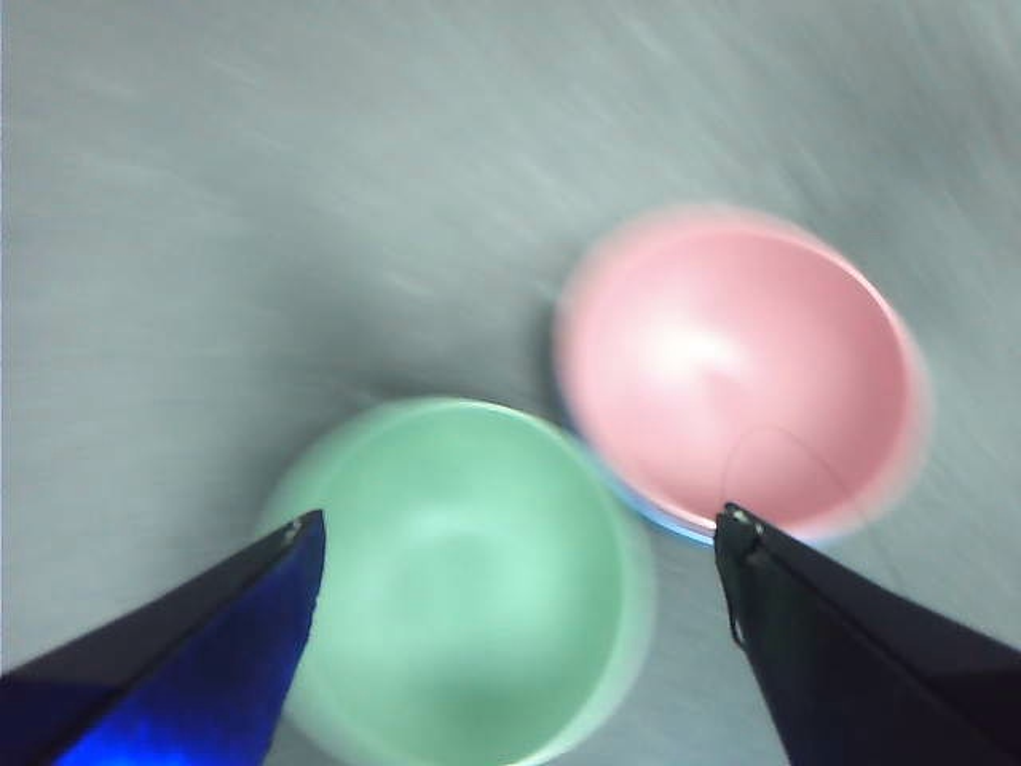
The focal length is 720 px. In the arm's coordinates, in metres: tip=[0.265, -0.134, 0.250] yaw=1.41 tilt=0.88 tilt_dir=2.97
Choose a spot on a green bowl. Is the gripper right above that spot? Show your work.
Green bowl: pixel (484, 613)
Spot straight below the gripper: (521, 686)
Gap right in the image ≈ -0.018 m
Gap up in the image ≈ 0.037 m
Image right, in the arm's axes = (cos(yaw), sin(yaw)) = (cos(1.41), sin(1.41)) = (0.160, 0.987)
Image up, in the arm's axes = (-sin(yaw), cos(yaw)) = (-0.987, 0.160)
Move = gap right × image right + gap up × image up = -0.018 × (0.160, 0.987) + 0.037 × (-0.987, 0.160) = (-0.039, -0.012) m
New position = tip + move = (0.265, -0.134) + (-0.039, -0.012) = (0.226, -0.146) m
Length of the move = √((-0.039)² + (-0.012)²) = 0.041 m
Lined up (within 0.02 m)? 0.041 ≥ 0.02, so no
